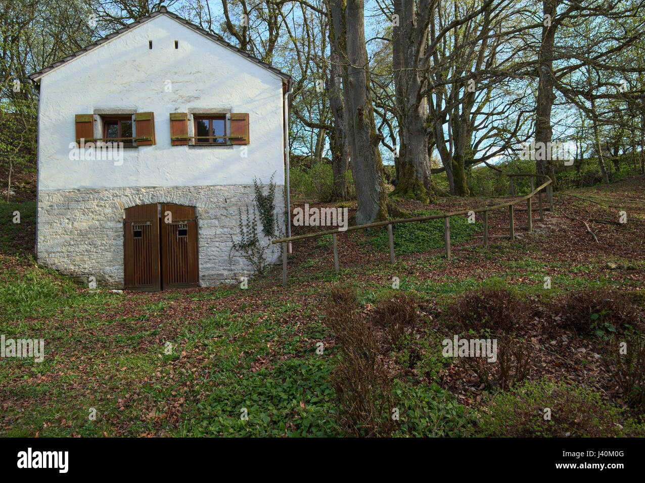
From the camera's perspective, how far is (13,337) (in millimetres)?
7169

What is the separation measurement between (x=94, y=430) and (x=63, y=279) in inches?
331

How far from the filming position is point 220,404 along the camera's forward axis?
179 inches

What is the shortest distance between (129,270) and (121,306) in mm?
2555

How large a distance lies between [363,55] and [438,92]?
306 inches

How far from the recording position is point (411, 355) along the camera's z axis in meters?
5.06

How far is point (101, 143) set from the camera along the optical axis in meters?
11.6

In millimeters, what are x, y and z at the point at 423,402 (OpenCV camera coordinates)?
(977, 1555, 4020)

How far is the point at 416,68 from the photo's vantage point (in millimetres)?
11873

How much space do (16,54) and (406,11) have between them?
56.9ft

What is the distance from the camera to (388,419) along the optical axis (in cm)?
358

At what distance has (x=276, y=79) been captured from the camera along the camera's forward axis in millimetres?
12025

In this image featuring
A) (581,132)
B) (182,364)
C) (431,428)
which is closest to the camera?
(431,428)

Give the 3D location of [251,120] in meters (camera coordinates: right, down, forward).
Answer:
(-2.02, -3.47, 11.94)

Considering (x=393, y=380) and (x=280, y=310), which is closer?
(x=393, y=380)

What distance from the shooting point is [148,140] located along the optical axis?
11.5 m

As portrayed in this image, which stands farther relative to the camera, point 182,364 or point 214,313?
point 214,313

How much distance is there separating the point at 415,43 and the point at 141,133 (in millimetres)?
8991

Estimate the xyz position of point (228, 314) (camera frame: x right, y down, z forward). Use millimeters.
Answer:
(-1704, 1323, 7558)

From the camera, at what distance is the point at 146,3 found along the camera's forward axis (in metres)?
17.9

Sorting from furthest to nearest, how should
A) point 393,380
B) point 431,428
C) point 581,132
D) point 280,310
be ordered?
point 581,132 → point 280,310 → point 393,380 → point 431,428

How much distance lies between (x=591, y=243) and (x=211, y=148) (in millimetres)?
10084

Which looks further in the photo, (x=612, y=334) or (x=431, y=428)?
(x=612, y=334)
